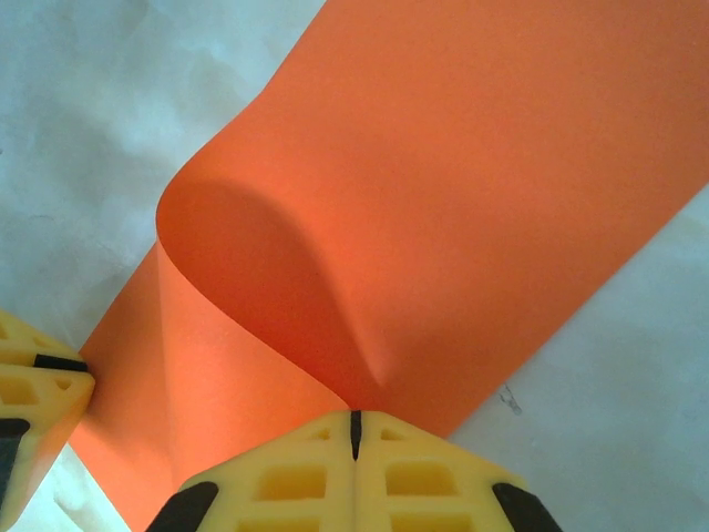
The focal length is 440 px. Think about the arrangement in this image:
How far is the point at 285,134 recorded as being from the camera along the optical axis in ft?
0.374

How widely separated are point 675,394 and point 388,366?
6.0 cm

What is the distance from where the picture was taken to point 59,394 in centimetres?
11.6

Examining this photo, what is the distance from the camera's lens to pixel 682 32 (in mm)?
87

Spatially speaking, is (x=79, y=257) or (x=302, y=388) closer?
(x=302, y=388)

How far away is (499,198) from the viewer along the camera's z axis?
0.098 meters

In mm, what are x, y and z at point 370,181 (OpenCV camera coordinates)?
(4, -22, 107)

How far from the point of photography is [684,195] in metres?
0.087

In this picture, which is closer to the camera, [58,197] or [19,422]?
[19,422]

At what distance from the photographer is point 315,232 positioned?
0.365 feet

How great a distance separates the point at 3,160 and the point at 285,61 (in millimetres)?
111

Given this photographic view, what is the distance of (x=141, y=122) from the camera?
0.131 meters

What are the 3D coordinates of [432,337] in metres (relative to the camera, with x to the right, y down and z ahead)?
(0.018, 0.016, 0.103)

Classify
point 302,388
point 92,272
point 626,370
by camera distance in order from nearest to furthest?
1. point 626,370
2. point 302,388
3. point 92,272

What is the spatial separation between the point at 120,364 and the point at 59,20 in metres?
0.113

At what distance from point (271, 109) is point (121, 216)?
5.9 cm

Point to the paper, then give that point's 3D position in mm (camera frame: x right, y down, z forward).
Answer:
(443, 166), at (21, -24, 102)

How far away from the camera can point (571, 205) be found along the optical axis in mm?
93
